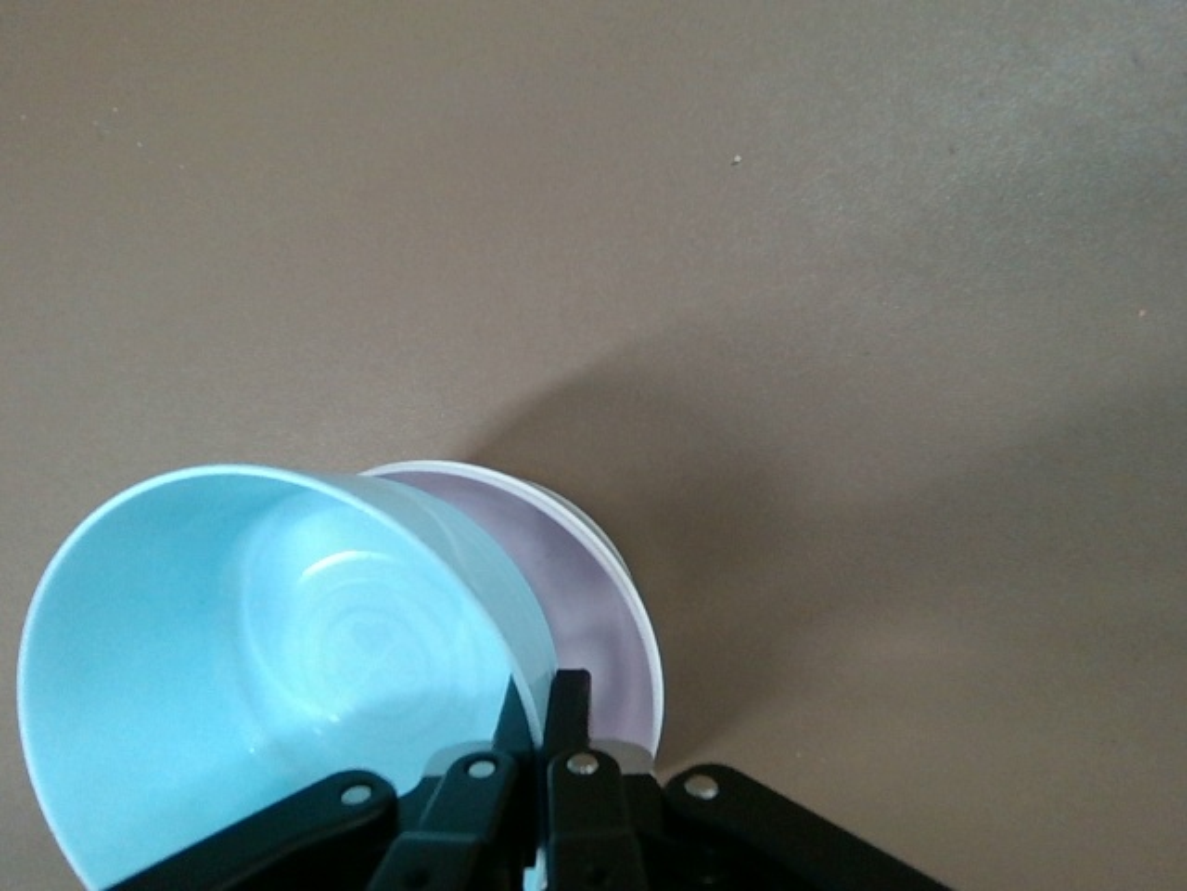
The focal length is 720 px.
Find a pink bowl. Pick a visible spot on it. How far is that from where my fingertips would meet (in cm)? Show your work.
Where the fingertips would meet: at (550, 710), depth ≈ 16.4 cm
Pink bowl: at (590, 598), depth ≈ 21.9 cm
Ahead = object depth - fingertip depth = 21.9 - 16.4 = 5.5 cm
Right of the fingertips ≈ 0.9 cm
Down from the fingertips ≈ -1.4 cm
Distance = √(ahead² + right² + down²) = √(5.5² + 0.9² + (-1.4)²) = 5.7 cm
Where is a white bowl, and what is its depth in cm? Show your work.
Location: (566, 511)
Edges: (451, 460), (663, 714)
Size in pixels = √((663 - 451)² + (714 - 460)²) = 331 px
Real size ≈ 9.9 cm
Depth = focal length · real size / size in pixels = 720 · 9.9 / 331 = 21.5 cm
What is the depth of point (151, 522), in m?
0.158
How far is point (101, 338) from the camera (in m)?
0.248
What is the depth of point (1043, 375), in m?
0.195
